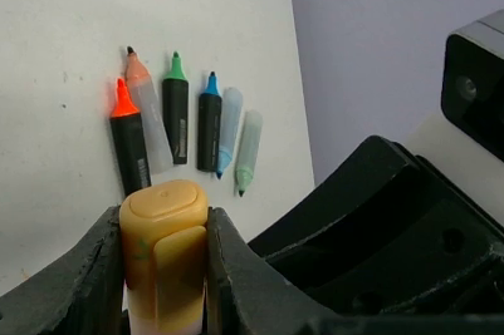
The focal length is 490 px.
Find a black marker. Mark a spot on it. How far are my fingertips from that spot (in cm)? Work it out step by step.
Where the fingertips would meet: at (173, 216), depth ≈ 14.8 cm
Black marker: at (210, 103), depth ≈ 46.4 cm
Ahead = object depth − fingertip depth = 46.4 − 14.8 = 31.6 cm
Right of the fingertips ≈ 1.8 cm
Down from the fingertips ≈ -5.5 cm
Distance = √(ahead² + right² + down²) = √(31.6² + 1.8² + (-5.5)²) = 32.1 cm
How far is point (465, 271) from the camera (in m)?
0.15
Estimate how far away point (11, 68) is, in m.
0.30
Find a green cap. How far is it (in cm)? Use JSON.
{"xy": [176, 74], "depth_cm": 42.6}
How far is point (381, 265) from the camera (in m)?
0.16
